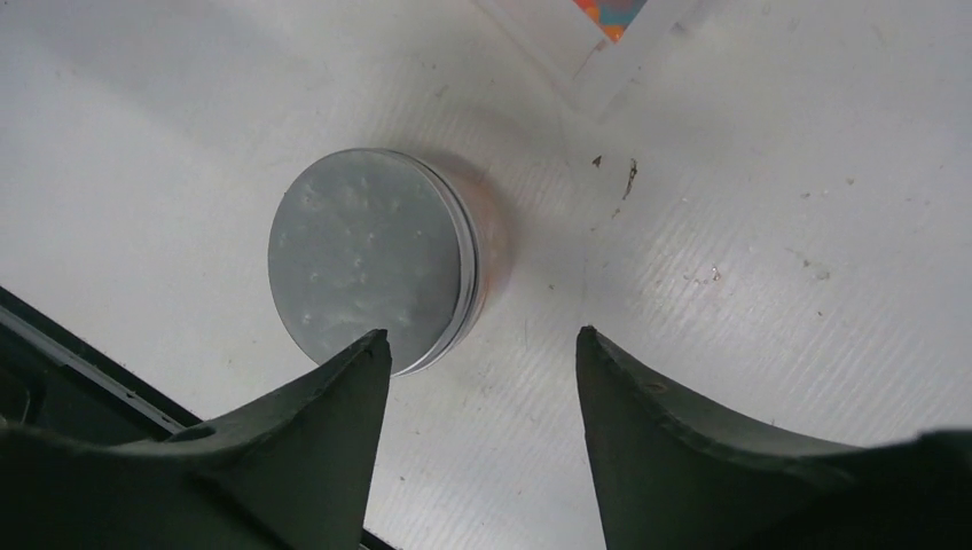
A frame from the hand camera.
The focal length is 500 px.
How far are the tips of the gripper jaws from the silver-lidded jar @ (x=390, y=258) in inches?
1.9 inches.
